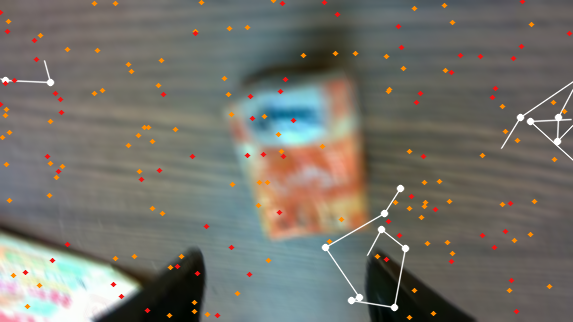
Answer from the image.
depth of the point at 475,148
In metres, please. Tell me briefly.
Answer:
0.145 m from the camera.
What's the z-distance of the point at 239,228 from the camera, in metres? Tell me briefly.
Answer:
Approximately 0.180 m.
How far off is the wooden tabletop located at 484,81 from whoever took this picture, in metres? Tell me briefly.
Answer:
About 0.130 m from the camera.
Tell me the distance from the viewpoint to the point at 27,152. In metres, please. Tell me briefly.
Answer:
Approximately 0.168 m.
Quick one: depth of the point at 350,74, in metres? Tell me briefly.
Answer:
0.134 m or so.
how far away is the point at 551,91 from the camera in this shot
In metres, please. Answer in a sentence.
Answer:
It's roughly 0.130 m from the lens.
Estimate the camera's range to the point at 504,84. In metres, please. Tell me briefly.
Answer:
Maybe 0.130 m.
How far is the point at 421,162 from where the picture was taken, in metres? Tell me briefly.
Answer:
Depth: 0.151 m.
